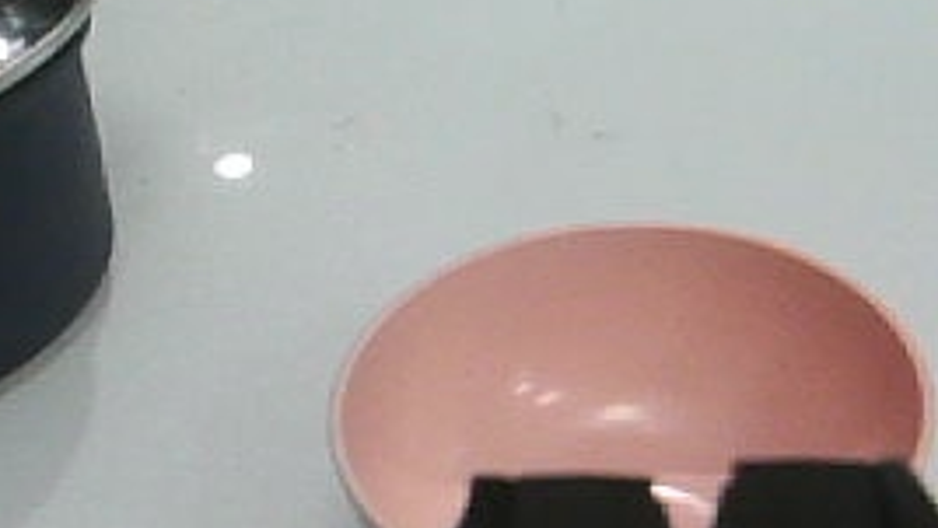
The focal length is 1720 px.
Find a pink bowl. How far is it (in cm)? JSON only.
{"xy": [666, 358], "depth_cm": 43.9}
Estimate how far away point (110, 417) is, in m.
0.467
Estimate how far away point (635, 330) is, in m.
0.439
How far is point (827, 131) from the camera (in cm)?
59.5
